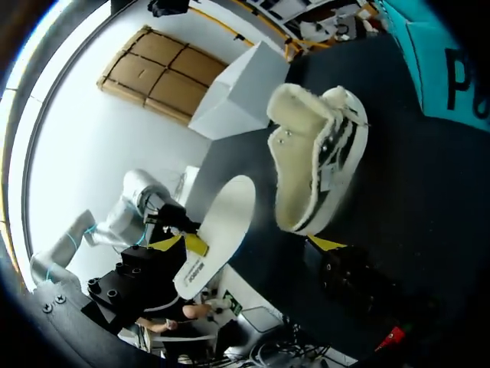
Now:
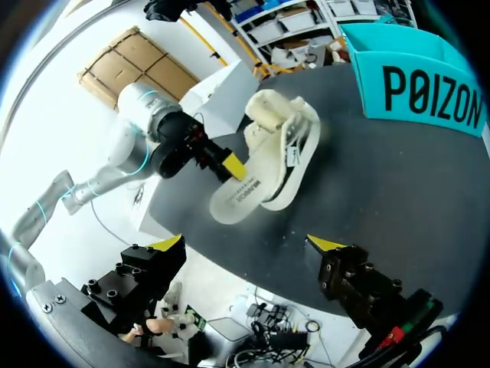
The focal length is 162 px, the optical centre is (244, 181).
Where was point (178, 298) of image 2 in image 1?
[218, 284]
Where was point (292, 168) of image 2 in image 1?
[327, 192]
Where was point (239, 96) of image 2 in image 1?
[266, 83]
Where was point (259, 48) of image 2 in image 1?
[286, 24]
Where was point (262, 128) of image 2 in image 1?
[292, 133]
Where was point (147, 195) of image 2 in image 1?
[186, 188]
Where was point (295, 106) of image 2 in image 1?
[333, 103]
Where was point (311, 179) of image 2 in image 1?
[353, 201]
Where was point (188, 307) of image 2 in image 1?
[227, 293]
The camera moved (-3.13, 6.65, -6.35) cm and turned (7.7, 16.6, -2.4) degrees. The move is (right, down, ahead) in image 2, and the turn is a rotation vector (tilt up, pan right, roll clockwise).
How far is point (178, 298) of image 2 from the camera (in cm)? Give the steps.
Same point in image 1: (218, 284)
Lens distortion: too large to triangulate
Estimated depth ≈ 122.9 cm
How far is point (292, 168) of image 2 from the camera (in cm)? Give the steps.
Same point in image 1: (327, 192)
Lens distortion: too large to triangulate
Estimated depth ≈ 27.3 cm
